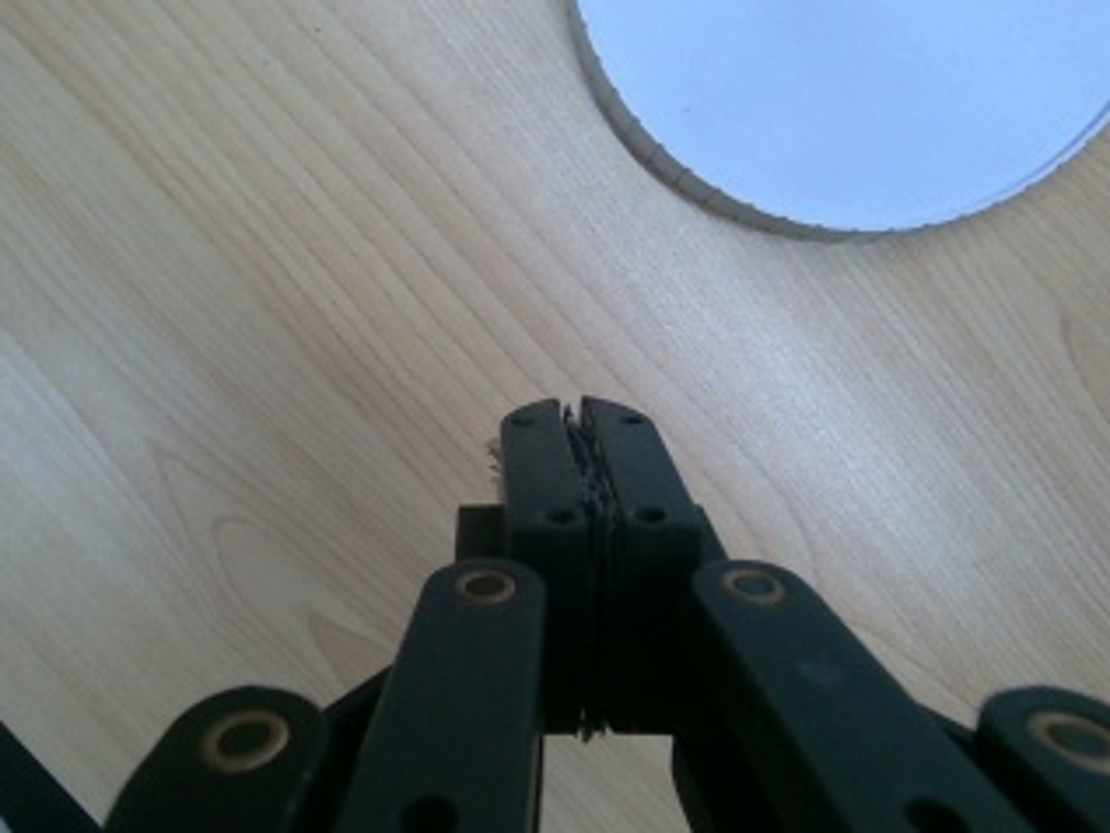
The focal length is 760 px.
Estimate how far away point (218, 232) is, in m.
0.23
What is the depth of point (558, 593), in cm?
8.1
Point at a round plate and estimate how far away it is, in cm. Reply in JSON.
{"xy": [838, 117], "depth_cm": 21.4}
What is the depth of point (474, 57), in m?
0.22
